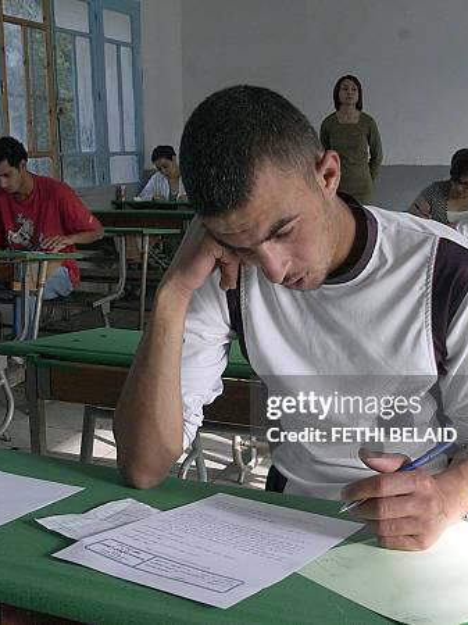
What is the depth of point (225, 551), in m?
0.921
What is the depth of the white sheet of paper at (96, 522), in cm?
101.6
